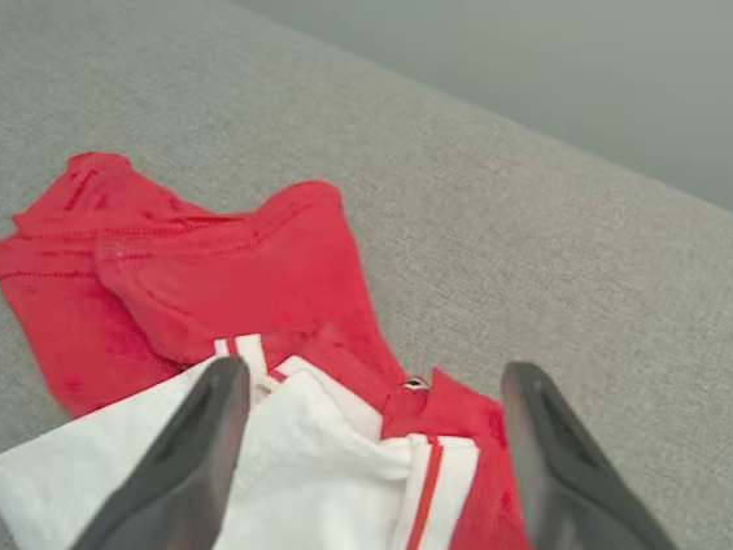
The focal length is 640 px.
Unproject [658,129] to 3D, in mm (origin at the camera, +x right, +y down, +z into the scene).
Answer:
(243, -121, 542)

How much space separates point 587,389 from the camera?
11.29 inches

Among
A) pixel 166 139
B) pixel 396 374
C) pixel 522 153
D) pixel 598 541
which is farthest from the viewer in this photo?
pixel 522 153

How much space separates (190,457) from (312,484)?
0.118m

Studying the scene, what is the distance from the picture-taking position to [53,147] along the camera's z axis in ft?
1.139

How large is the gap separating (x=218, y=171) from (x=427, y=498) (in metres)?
0.225

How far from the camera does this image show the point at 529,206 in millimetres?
365

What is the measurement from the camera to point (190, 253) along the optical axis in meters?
0.294

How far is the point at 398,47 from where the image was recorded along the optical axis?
647mm

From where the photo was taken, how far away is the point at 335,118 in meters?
0.393

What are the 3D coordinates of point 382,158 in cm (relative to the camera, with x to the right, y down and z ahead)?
(0.9, -6.6, 37.3)

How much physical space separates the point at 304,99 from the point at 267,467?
26.5 cm

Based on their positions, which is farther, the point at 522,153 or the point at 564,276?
the point at 522,153

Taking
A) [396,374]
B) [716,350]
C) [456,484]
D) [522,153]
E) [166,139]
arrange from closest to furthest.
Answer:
[456,484] → [396,374] → [716,350] → [166,139] → [522,153]

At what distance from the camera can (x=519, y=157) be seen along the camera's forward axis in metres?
0.401

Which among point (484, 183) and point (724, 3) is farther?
point (724, 3)

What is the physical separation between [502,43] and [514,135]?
197 millimetres

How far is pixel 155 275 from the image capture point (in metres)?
0.279

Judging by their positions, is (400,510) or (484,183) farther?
(484,183)

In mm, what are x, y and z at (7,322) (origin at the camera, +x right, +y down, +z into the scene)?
(-161, 21, 279)

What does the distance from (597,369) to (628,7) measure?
33.0cm

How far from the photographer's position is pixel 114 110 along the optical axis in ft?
1.218
